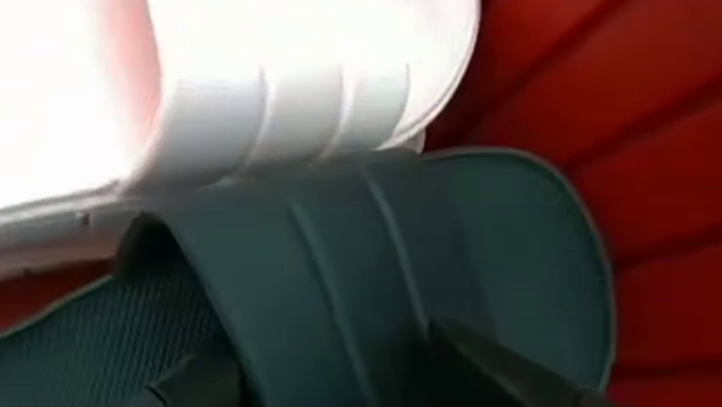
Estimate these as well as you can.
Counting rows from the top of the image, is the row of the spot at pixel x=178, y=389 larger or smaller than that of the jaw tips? larger
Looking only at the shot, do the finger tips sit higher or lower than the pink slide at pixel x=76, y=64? lower
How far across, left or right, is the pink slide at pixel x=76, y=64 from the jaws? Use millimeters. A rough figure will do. 60mm left
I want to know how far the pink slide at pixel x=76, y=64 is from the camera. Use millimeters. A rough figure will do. 132mm
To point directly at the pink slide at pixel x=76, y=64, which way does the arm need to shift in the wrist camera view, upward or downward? up
